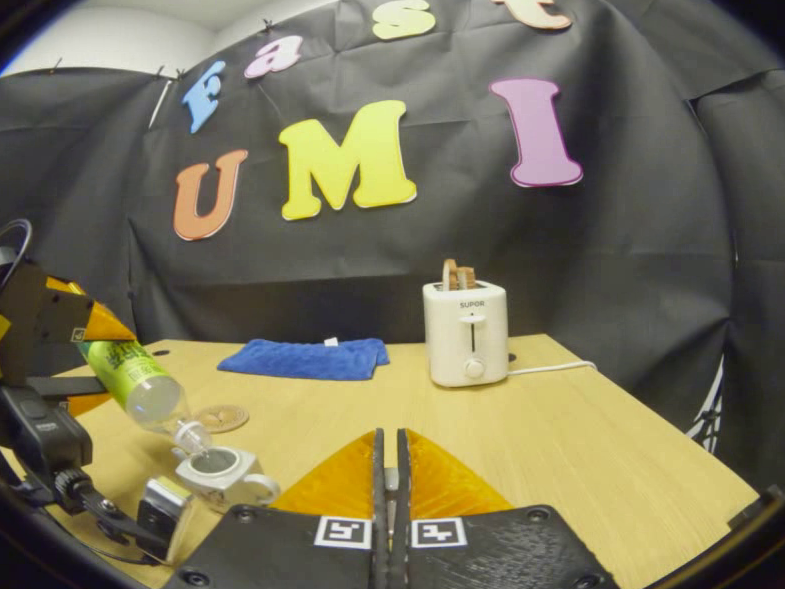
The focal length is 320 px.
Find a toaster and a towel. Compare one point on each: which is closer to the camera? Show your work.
Toaster: at (466, 312), depth: about 44.4 cm
Towel: at (346, 362), depth: about 60.2 cm
Depths: 44.4 < 60.2
Answer: toaster
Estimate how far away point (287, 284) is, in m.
0.760
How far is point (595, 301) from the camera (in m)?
0.583
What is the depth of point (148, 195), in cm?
86.6
